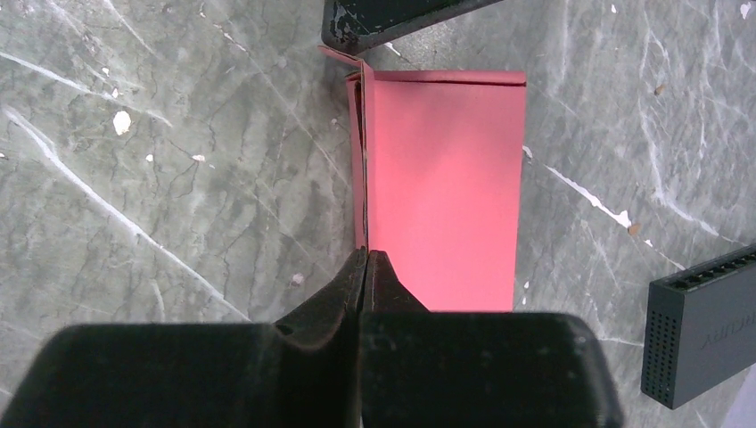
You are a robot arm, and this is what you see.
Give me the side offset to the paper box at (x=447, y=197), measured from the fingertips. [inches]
1.3 inches right
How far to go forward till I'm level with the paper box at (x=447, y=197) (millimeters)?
approx. 34 millimeters
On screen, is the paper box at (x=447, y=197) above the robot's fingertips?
yes
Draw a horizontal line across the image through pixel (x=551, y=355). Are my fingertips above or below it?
above
